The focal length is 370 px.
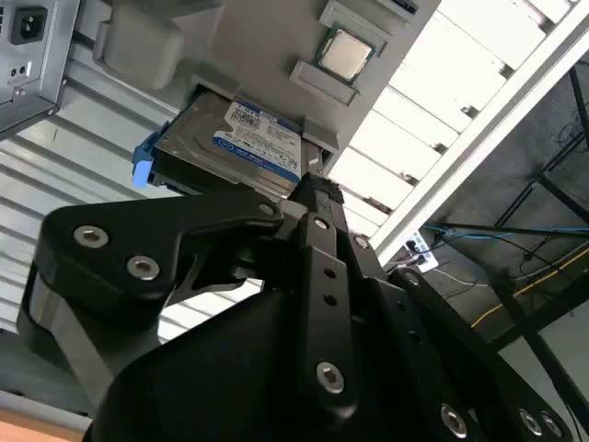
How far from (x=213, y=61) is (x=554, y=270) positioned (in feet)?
5.311

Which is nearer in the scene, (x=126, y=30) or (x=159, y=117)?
(x=126, y=30)

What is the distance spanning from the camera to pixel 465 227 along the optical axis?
50.85 inches

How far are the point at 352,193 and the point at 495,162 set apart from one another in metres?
1.074

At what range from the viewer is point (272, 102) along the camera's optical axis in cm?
30.9

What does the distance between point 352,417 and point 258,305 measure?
3.0 centimetres

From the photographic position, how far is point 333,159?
339 millimetres

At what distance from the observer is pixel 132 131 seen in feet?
1.105

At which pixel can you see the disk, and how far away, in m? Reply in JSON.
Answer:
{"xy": [249, 143], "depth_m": 0.235}

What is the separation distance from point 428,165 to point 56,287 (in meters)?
0.336

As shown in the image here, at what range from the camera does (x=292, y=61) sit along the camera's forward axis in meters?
0.292

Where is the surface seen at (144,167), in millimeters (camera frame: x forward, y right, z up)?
(175, -72, 25)

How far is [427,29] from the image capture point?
0.287 metres

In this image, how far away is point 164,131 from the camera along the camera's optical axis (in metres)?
0.200

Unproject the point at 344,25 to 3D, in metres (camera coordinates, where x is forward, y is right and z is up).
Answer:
(0.270, 0.039, 0.145)

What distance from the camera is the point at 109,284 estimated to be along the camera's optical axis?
0.216ft

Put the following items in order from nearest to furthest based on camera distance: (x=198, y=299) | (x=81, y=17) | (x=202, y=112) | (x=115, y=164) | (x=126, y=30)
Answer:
(x=126, y=30) → (x=202, y=112) → (x=81, y=17) → (x=115, y=164) → (x=198, y=299)

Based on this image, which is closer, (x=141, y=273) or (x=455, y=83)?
(x=141, y=273)
